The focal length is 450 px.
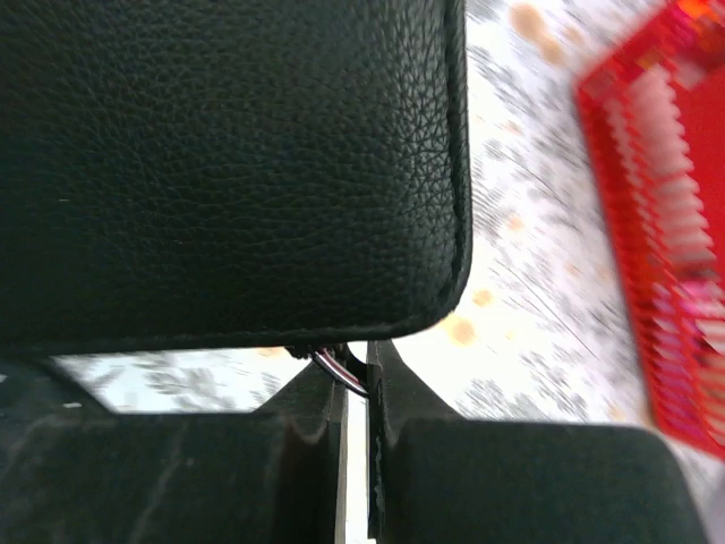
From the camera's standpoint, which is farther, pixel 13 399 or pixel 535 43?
pixel 535 43

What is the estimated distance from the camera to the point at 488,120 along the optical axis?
1.414ft

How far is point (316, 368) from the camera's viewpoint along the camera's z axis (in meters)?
0.105

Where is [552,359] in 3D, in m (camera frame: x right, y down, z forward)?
(0.184, 0.080, 0.430)

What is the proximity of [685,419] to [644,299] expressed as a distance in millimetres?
118

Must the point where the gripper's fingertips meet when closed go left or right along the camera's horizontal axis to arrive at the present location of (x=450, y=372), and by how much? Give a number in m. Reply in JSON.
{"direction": "right", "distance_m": 0.080}

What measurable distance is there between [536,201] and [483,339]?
14.9 centimetres

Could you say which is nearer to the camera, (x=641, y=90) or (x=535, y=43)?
(x=641, y=90)

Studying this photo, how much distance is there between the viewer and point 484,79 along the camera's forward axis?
43.4 cm

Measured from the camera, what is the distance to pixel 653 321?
1.402ft

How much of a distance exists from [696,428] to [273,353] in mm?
392

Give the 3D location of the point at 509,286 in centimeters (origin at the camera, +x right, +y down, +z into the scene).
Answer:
(13.9, 0.9, 42.3)

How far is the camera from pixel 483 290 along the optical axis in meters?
0.414

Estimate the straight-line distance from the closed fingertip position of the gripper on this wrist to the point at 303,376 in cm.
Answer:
5.5

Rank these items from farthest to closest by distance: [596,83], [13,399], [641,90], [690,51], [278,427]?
[596,83]
[641,90]
[690,51]
[13,399]
[278,427]

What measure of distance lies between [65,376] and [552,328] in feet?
1.364

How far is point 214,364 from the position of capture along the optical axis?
13.48 inches

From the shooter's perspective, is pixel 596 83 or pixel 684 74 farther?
pixel 596 83

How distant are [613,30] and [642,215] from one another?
230 mm

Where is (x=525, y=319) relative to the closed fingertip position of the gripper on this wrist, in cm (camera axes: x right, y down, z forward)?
(15.7, 2.1, 27.6)

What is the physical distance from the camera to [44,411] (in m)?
0.311

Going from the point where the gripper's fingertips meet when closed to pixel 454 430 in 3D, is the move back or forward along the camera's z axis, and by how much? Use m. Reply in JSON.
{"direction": "back", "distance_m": 0.116}

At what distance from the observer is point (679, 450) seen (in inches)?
18.56

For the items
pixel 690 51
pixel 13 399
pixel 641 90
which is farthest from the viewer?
pixel 641 90

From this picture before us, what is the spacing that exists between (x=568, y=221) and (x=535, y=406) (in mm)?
186

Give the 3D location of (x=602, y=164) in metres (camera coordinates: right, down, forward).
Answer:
(0.240, -0.113, 0.444)

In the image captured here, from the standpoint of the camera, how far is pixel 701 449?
0.408 metres
